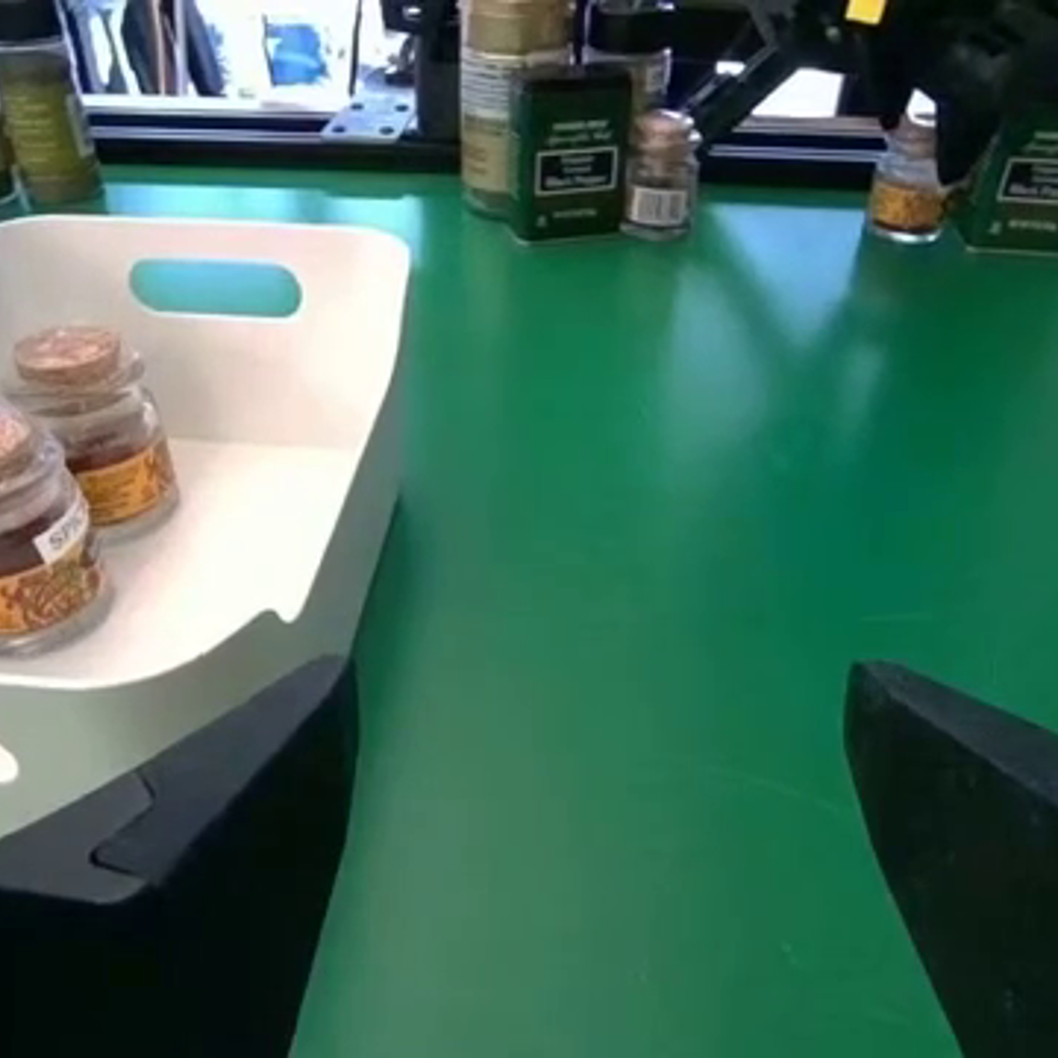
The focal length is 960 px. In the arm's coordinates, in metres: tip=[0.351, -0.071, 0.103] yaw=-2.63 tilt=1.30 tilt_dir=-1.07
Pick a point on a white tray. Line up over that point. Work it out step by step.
White tray: pixel (292, 486)
Spot straight below the gripper: below the picture
Offset right in the picture ≈ -0.076 m
Offset up in the picture ≈ 0.195 m
Picture right, in the arm's axes = (cos(yaw), sin(yaw)) = (cos(-2.63), sin(-2.63)) = (-0.872, -0.490)
Picture up, in the arm's axes = (-sin(yaw), cos(yaw)) = (0.490, -0.872)
Move = offset right · picture right + offset up · picture up = -0.076 · (-0.872, -0.490) + 0.195 · (0.490, -0.872) = (0.162, -0.133) m
Goal = tip + move = (0.351, -0.071) + (0.162, -0.133) = (0.513, -0.204) m
Distance to move = √(0.162² + (-0.133)²) = 0.210 m
Lined up before the move (within 0.02 m)? 0.210 ≥ 0.02, so no
